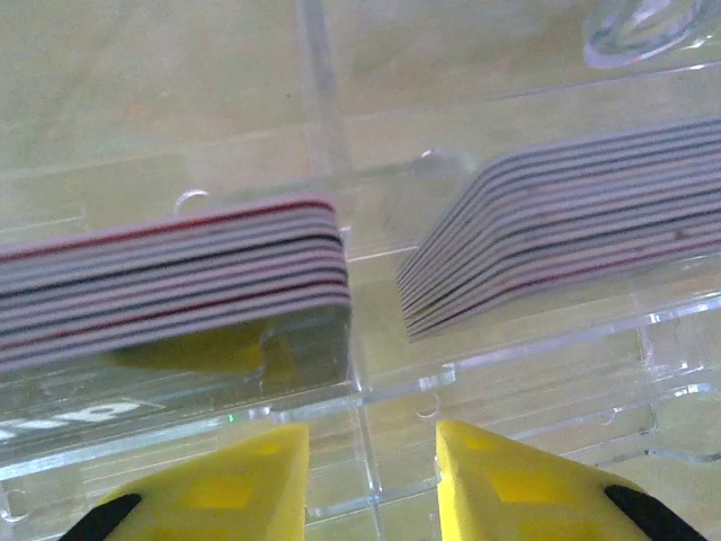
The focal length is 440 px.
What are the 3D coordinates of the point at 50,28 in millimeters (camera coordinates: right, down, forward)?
(-89, -69, 124)

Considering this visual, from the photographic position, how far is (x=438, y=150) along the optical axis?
0.14 m

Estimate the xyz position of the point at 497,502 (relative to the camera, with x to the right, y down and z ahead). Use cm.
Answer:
(1.8, 3.2, 6.0)

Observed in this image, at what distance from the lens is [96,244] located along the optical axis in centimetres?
4.5

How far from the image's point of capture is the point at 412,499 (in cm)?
14.7

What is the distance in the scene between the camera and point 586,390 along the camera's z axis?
0.483ft

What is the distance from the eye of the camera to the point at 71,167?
124 mm

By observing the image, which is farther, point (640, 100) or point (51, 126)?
point (640, 100)

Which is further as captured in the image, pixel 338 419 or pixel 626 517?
pixel 338 419

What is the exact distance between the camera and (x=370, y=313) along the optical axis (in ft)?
0.44

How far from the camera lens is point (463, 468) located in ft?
0.23

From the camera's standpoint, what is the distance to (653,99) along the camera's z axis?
14.8 cm

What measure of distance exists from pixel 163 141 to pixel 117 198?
0.02 m

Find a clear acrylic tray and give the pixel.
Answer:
(507, 351)

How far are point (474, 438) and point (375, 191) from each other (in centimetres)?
8.1

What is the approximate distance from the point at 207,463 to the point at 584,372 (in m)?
0.12

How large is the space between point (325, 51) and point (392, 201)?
0.165 ft

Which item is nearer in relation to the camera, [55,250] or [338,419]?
[55,250]
